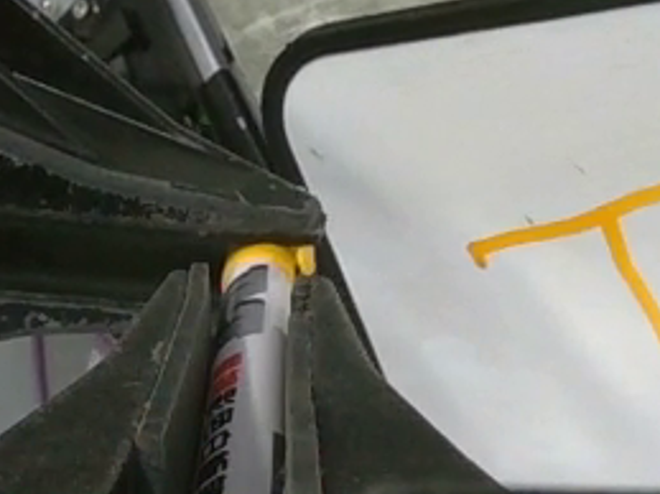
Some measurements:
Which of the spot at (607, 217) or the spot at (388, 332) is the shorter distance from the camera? The spot at (607, 217)
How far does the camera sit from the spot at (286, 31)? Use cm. 47.4 cm
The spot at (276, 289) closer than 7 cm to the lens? No
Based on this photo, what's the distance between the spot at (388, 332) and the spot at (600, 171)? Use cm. 7.6 cm
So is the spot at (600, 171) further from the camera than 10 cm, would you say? Yes
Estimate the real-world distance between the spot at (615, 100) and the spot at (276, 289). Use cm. 9.1 cm
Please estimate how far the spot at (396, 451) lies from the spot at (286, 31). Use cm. 40.2 cm
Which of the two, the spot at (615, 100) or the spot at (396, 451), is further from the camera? The spot at (615, 100)
